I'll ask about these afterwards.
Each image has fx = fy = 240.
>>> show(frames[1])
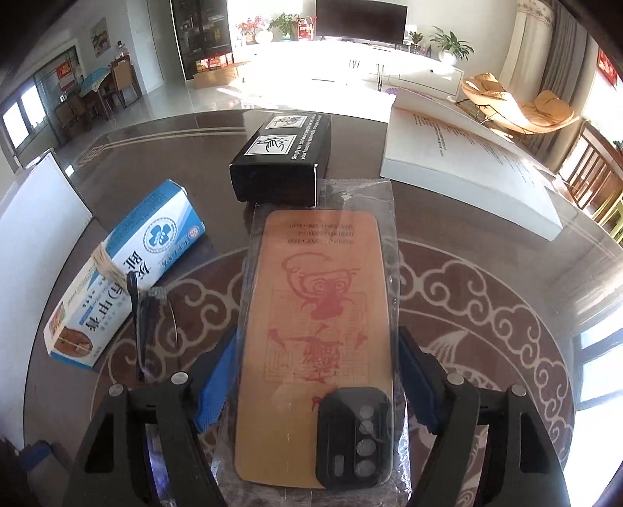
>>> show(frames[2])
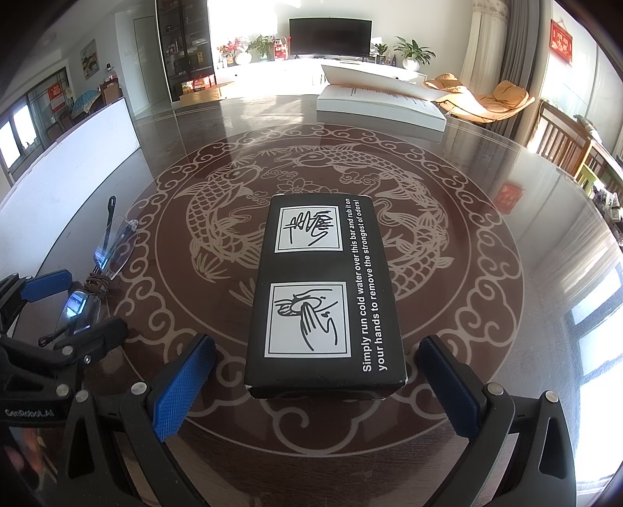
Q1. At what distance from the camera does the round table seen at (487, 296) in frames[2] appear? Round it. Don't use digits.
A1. Thirteen centimetres.

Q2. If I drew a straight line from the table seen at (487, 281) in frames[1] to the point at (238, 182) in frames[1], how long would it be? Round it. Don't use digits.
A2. Eighteen centimetres.

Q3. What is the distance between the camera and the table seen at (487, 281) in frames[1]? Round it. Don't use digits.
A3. Fourteen centimetres.

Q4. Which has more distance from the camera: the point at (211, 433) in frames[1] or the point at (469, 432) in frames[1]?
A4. The point at (211, 433) in frames[1].

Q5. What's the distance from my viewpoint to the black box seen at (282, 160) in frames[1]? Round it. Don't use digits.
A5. Fourteen centimetres.

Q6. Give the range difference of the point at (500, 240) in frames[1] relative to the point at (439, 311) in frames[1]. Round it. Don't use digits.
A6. Three centimetres.

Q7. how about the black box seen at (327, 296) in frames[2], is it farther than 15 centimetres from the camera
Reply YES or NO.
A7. NO.

